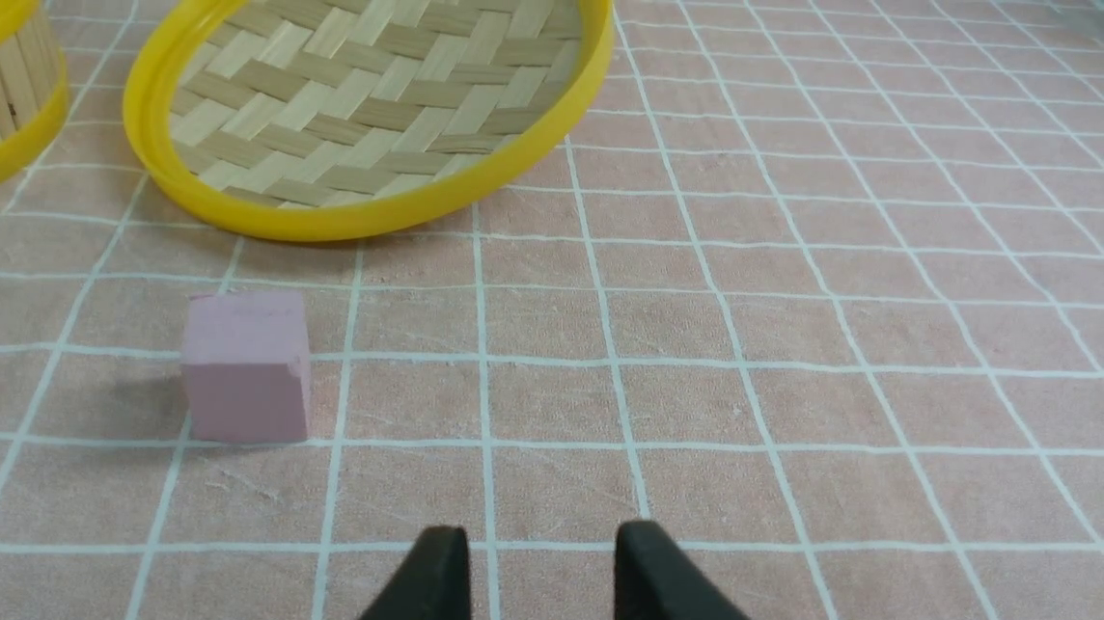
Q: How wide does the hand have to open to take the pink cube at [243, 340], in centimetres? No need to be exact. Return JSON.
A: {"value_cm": 4}
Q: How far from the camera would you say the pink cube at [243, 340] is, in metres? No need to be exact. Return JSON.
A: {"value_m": 0.26}
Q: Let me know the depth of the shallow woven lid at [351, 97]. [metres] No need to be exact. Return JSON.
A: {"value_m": 0.41}
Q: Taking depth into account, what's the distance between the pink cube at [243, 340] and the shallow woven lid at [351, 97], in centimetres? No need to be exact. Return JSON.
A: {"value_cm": 19}
